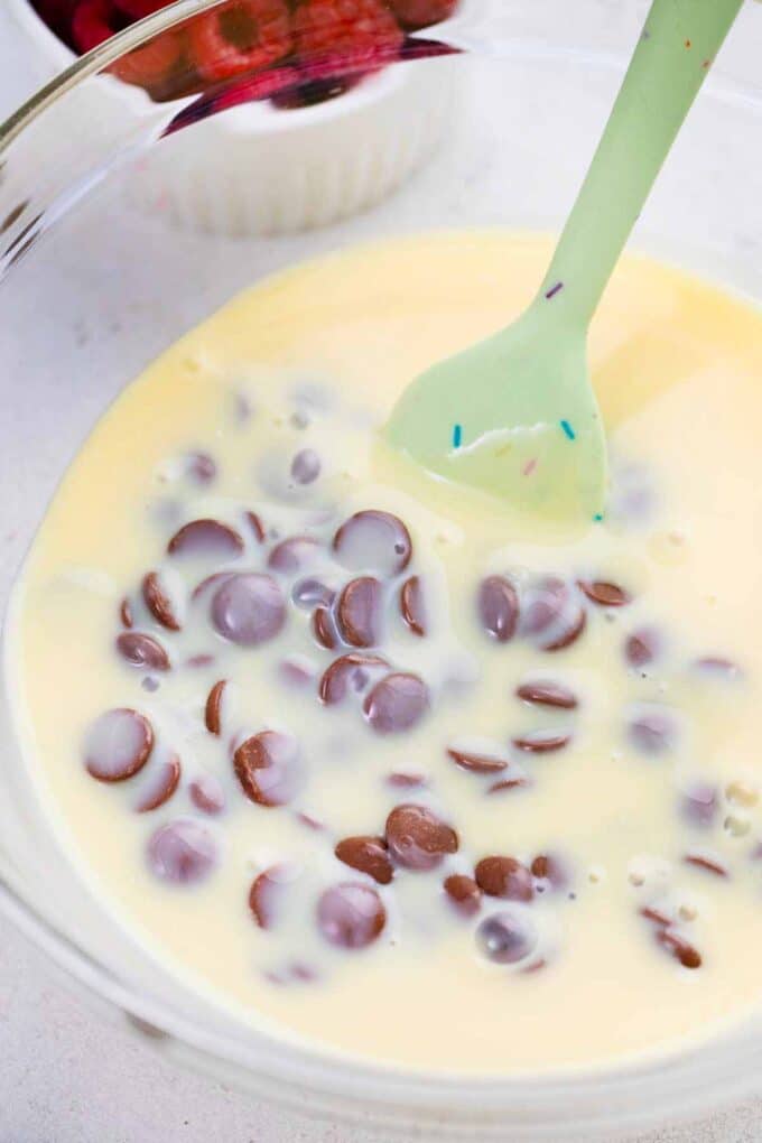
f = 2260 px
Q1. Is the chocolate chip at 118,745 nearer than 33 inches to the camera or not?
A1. Yes.

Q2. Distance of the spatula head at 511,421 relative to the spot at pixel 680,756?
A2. Roughly 2.5 inches in a straight line.

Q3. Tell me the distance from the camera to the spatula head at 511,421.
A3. Roughly 14.3 inches from the viewpoint.

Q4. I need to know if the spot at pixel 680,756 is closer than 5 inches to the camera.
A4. No.

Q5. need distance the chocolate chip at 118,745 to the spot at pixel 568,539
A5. Straight line: 3.1 inches.

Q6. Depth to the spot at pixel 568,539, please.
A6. 14.2 inches from the camera.

